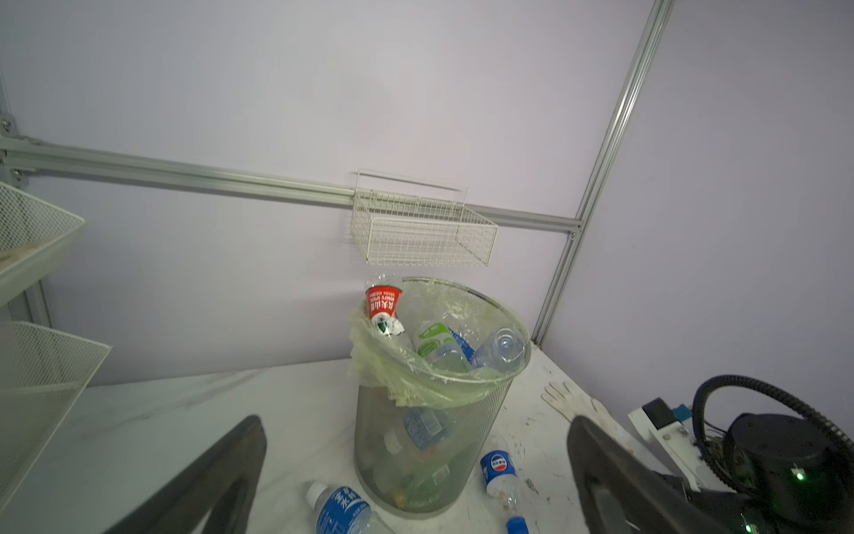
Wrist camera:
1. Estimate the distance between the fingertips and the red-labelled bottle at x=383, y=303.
About 0.309 metres
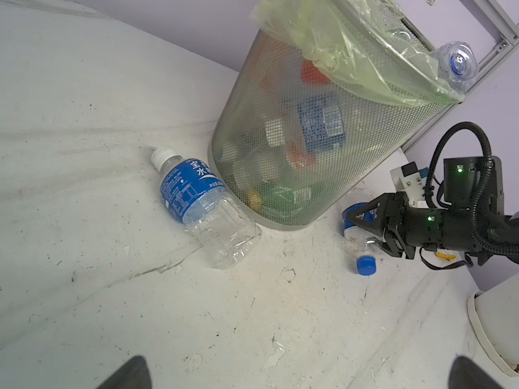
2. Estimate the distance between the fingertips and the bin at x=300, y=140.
About 0.292 metres
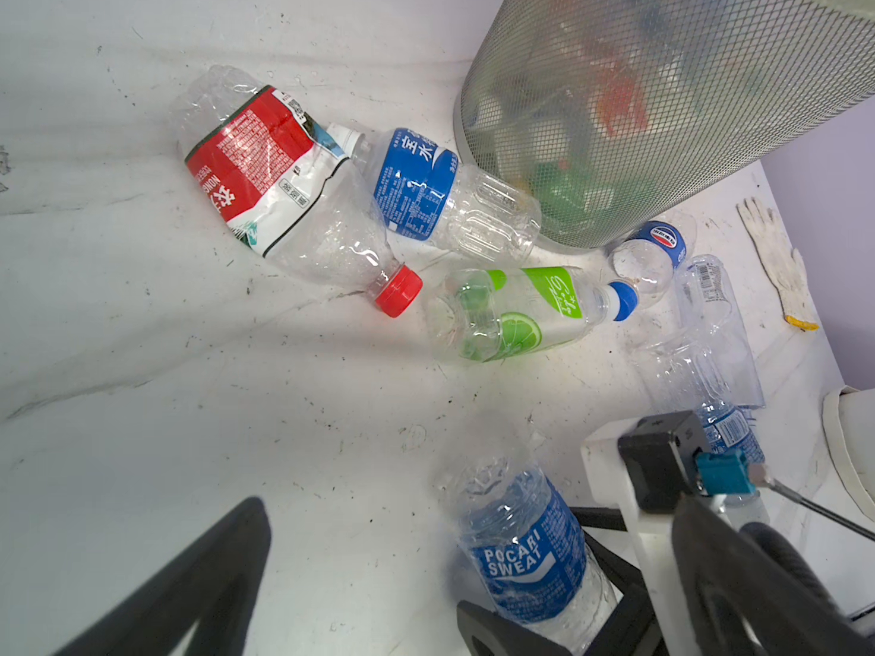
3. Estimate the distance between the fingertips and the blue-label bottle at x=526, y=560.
About 0.147 metres
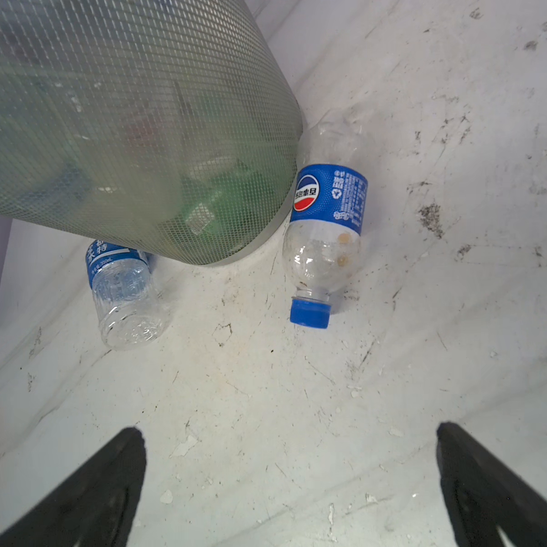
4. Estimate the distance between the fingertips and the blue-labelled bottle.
About 0.286 metres
